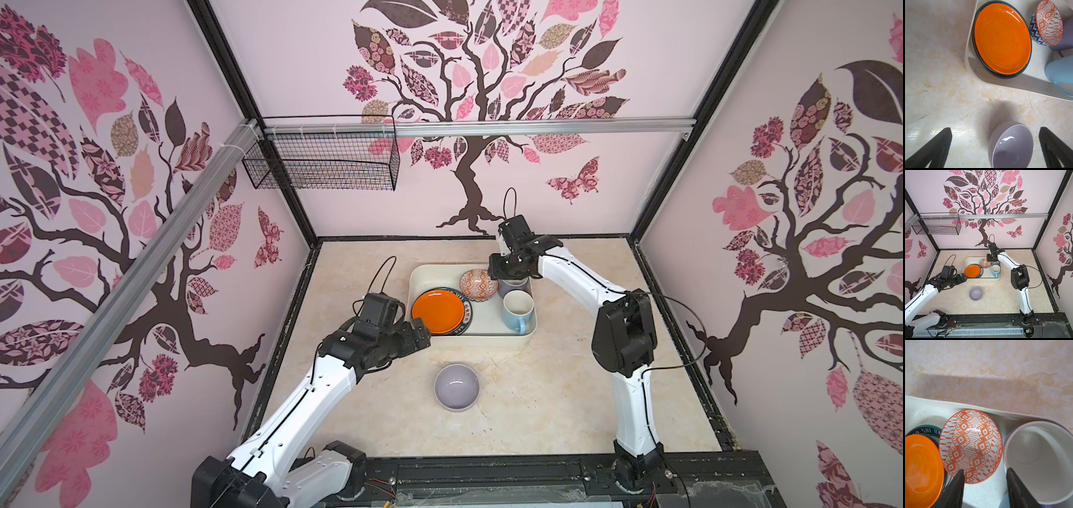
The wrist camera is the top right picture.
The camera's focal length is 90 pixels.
The gap from the gripper tips to the upright light-blue mug at (x=1065, y=68) is around 28.5 centimetres.
